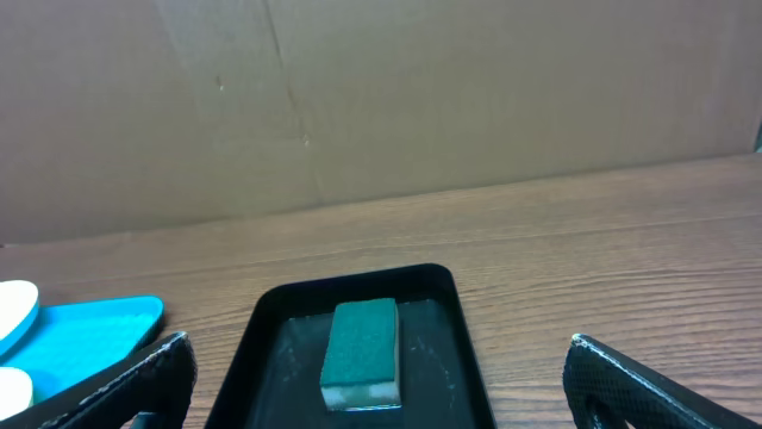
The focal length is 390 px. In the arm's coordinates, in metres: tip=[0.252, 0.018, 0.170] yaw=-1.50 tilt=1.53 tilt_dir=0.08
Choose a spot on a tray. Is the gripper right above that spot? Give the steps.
Tray: pixel (268, 398)
Going straight down, the gripper lands: below the image
Error right in the image: about -0.124 m
Error up in the image: about 0.143 m
Image right, in the arm's axes = (cos(yaw), sin(yaw)) = (cos(-1.50), sin(-1.50)) = (0.071, -0.997)
Image up, in the arm's axes = (-sin(yaw), cos(yaw)) = (0.997, 0.071)
Move = error right * image right + error up * image up = -0.124 * (0.071, -0.997) + 0.143 * (0.997, 0.071) = (0.134, 0.134) m
New position = tip + move = (0.252, 0.018) + (0.134, 0.134) = (0.386, 0.152) m
Length of the move = sqrt(0.134^2 + 0.134^2) = 0.190 m
Lined up (within 0.02 m)? 0.190 >= 0.02, so no
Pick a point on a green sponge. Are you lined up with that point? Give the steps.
Green sponge: pixel (361, 365)
Going straight down, the gripper lands: below the image
Error right in the image: about -0.041 m
Error up in the image: about 0.138 m
Image right, in the arm's axes = (cos(yaw), sin(yaw)) = (cos(-1.50), sin(-1.50)) = (0.071, -0.997)
Image up, in the arm's axes = (-sin(yaw), cos(yaw)) = (0.997, 0.071)
Move = error right * image right + error up * image up = -0.041 * (0.071, -0.997) + 0.138 * (0.997, 0.071) = (0.135, 0.051) m
New position = tip + move = (0.252, 0.018) + (0.135, 0.051) = (0.387, 0.069) m
Length of the move = sqrt(0.135^2 + 0.051^2) = 0.144 m
Lined up (within 0.02 m)? 0.144 >= 0.02, so no
